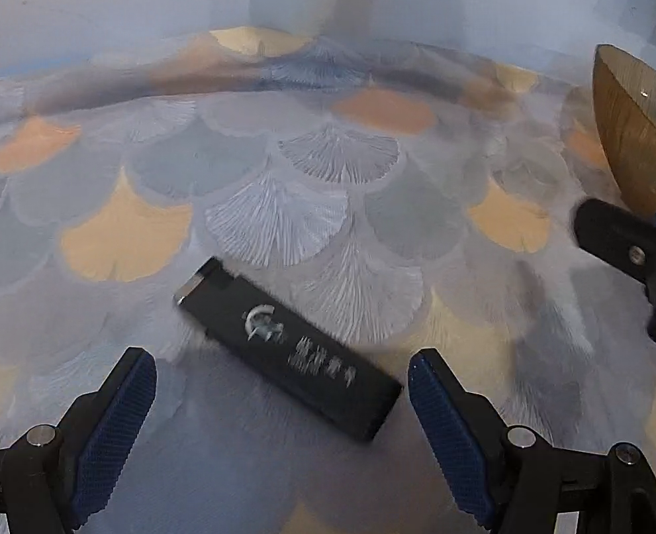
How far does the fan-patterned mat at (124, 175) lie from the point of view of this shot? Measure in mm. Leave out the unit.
159

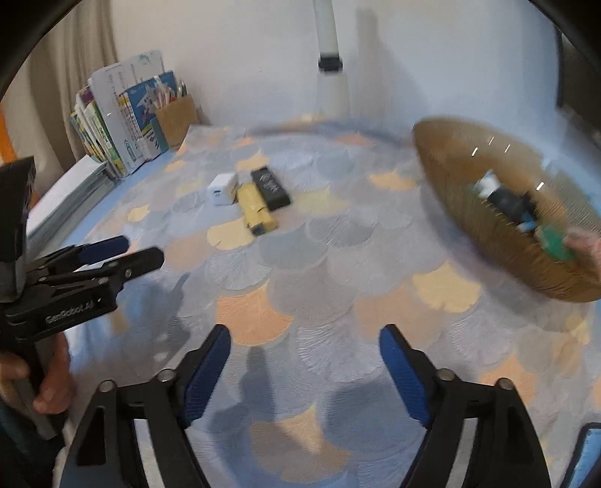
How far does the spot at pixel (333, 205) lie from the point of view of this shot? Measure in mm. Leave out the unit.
222

